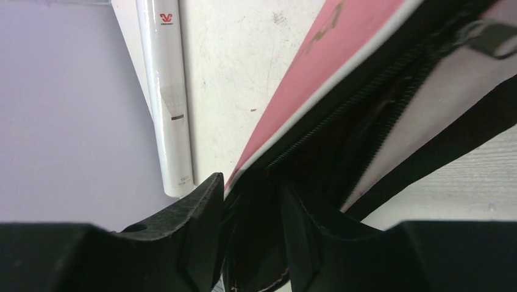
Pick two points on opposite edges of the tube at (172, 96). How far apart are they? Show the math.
Actual span ≈ 6.3 cm
Opposite edges: (150, 99), (185, 95)
Span in the image = √((185 - 150)² + (99 - 95)²) = 35 px
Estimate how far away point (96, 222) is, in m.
0.63
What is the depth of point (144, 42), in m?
0.44
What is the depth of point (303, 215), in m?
0.09
